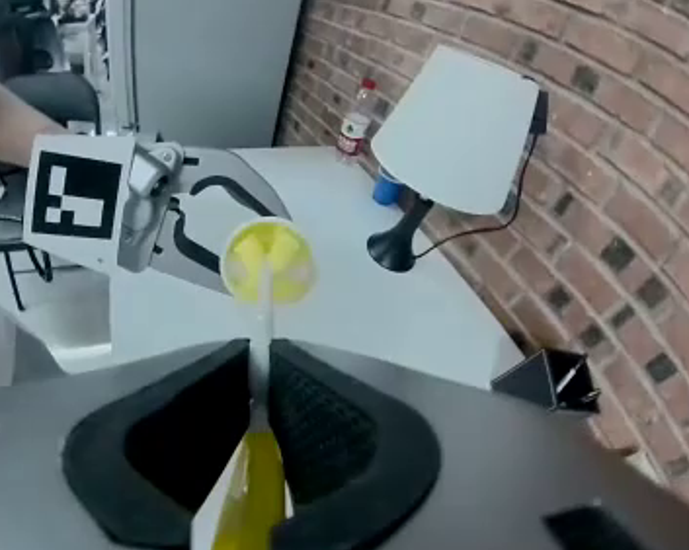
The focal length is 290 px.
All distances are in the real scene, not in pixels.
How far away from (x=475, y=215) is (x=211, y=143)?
829 mm

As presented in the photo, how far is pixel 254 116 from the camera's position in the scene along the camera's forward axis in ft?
2.857

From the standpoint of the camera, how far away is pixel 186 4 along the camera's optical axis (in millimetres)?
469

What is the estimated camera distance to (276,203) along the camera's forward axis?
230mm

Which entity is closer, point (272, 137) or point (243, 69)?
point (243, 69)

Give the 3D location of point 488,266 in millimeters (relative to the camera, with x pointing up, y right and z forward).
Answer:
(8, 274, 571)

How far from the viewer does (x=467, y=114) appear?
1.020 ft

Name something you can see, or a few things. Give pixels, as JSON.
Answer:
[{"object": "small yellow cup", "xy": [268, 264]}, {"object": "thin white stem", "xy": [258, 353]}, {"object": "yellow handle", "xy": [241, 537]}]

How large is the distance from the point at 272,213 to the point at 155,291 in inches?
10.00

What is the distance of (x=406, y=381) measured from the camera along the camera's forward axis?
0.080 meters

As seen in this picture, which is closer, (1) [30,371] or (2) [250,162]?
(1) [30,371]

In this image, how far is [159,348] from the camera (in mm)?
325

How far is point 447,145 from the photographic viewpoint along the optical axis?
334 millimetres

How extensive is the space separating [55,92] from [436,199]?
3.857ft

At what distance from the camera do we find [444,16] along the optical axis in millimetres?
444

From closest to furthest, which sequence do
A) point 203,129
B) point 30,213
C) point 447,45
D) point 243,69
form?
point 30,213
point 447,45
point 243,69
point 203,129

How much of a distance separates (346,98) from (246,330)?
0.668 m

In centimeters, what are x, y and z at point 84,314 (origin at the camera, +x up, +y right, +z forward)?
(-22.4, -99.1, 90.6)
